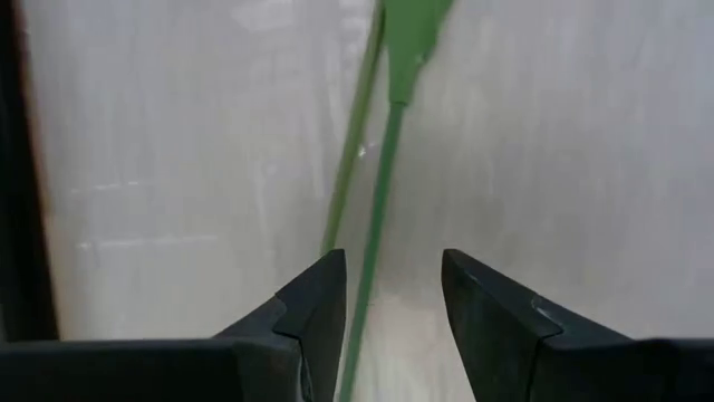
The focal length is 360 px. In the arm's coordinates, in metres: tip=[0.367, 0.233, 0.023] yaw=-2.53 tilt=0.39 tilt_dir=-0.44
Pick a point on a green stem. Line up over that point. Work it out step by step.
Green stem: pixel (379, 191)
Spot straight below the gripper: (398, 260)
Offset right in the picture: about -0.006 m
Offset up in the picture: about 0.023 m
Picture right, in the arm's axes = (cos(yaw), sin(yaw)) = (cos(-2.53), sin(-2.53)) = (-0.819, -0.574)
Picture up, in the arm's axes = (-sin(yaw), cos(yaw)) = (0.574, -0.819)
Move = offset right * picture right + offset up * picture up = -0.006 * (-0.819, -0.574) + 0.023 * (0.574, -0.819) = (0.018, -0.015) m
New position = tip + move = (0.367, 0.233) + (0.018, -0.015) = (0.385, 0.218) m
Length of the move = sqrt(0.018^2 + (-0.015)^2) = 0.023 m
Lined up before the move (within 0.02 m)? 0.023 >= 0.02, so no
